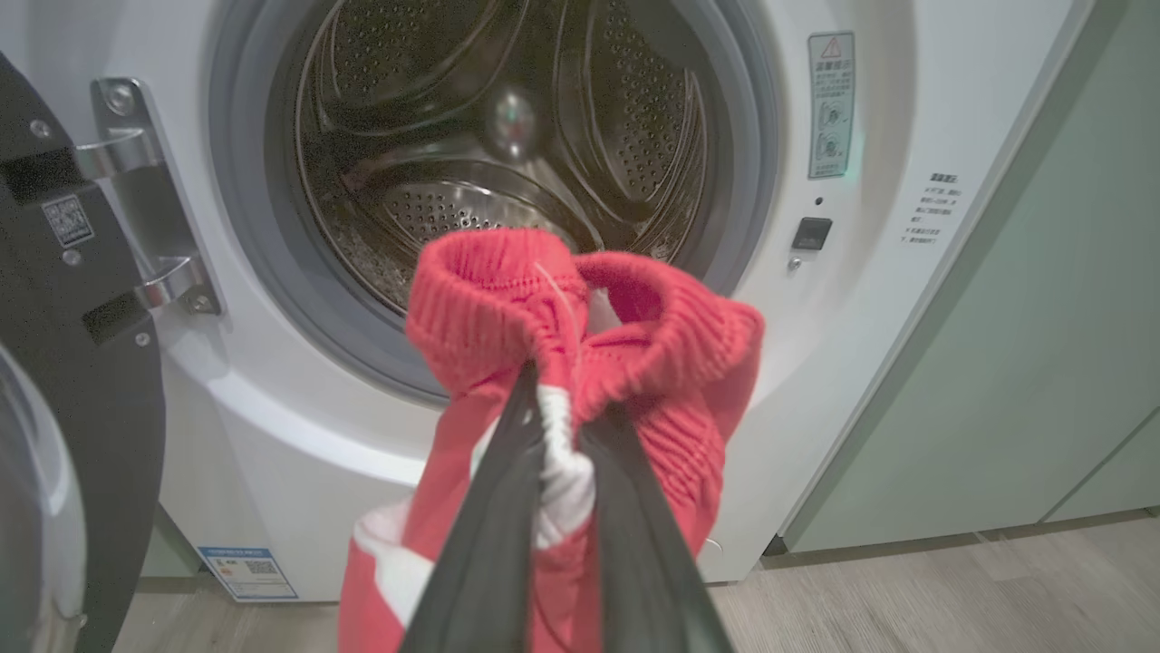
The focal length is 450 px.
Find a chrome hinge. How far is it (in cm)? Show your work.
Position in the image: (119, 161)
Edge pixels: (95, 80), (171, 301)
Apparent size = sqrt((171 - 95)**2 + (301 - 80)**2) = 234 px
Physical size ~ 12.0 cm
Depth = focal length * physical size / apparent size = 450 * 12.0 / 234 = 23.1 cm
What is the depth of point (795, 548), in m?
0.53
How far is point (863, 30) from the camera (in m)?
0.23
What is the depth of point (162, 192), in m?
0.24
